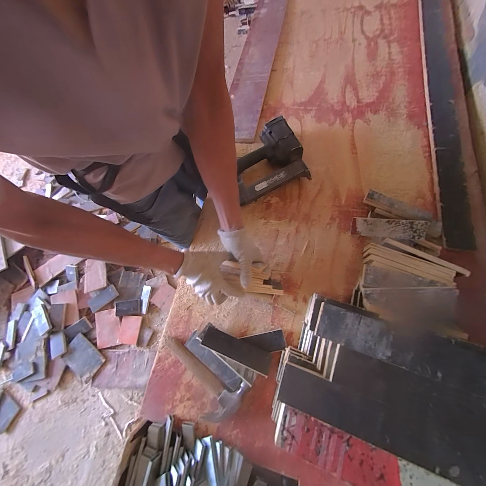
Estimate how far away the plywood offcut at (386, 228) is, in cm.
52.6
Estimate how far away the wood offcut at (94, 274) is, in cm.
130.2
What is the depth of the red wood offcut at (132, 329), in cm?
119.9
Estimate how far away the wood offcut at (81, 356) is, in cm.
115.7
